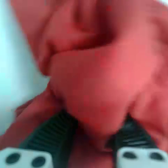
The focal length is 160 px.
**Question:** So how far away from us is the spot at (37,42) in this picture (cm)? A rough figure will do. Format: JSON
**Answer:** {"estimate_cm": 13}

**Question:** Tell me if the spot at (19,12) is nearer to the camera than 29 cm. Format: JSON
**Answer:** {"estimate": true}

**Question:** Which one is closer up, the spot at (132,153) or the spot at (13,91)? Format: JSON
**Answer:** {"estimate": "spot at (132,153)"}

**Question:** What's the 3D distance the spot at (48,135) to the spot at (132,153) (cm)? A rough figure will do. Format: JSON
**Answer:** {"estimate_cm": 5}

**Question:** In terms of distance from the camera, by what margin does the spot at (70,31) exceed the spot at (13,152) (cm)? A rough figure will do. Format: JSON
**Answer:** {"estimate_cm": 4}

